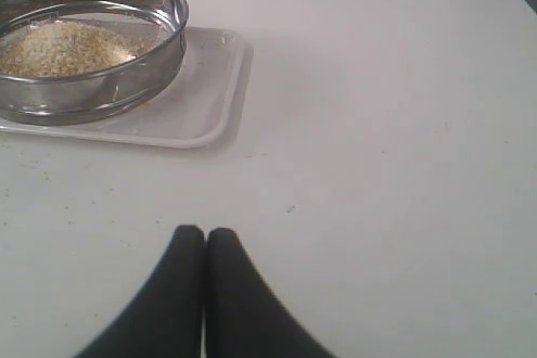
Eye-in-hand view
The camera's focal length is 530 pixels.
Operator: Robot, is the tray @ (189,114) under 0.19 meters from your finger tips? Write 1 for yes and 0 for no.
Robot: 0
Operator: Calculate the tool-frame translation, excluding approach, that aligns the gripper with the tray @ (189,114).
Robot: left 0.010 meters / down 0.082 meters
